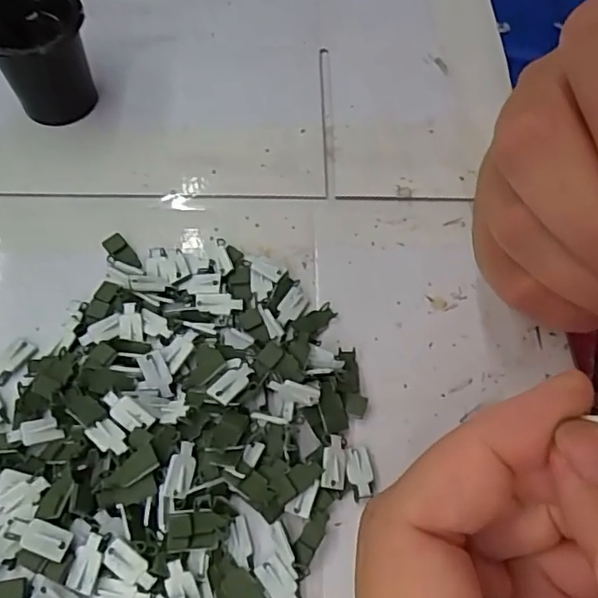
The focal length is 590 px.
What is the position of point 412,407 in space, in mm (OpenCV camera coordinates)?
(33, 32, 172)

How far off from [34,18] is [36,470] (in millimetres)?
157

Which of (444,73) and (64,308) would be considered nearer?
(64,308)

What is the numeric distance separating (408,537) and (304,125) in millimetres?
166

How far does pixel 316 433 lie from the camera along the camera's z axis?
0.538 ft

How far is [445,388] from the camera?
0.574 feet

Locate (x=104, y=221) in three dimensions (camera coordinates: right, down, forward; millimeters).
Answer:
(-66, -26, 200)

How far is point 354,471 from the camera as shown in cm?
15.9

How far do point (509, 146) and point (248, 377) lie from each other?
0.289 feet

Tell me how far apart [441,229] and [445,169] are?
0.026 meters

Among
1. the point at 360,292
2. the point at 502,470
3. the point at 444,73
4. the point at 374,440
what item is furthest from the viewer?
the point at 444,73

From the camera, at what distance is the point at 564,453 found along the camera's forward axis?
0.340 feet

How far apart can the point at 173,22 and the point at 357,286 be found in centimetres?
15.2

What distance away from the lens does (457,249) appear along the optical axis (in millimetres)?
201

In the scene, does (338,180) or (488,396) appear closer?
(488,396)

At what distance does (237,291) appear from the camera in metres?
0.188

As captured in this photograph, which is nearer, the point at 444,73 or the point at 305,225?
the point at 305,225

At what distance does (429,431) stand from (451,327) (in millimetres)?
35

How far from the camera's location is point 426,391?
17.5 centimetres

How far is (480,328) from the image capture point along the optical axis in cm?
18.5

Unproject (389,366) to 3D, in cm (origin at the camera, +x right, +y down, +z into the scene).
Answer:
(2.8, 2.1, 17.9)

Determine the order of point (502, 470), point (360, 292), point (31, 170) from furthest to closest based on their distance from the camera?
point (31, 170), point (360, 292), point (502, 470)

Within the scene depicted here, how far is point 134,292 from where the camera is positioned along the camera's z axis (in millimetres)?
180
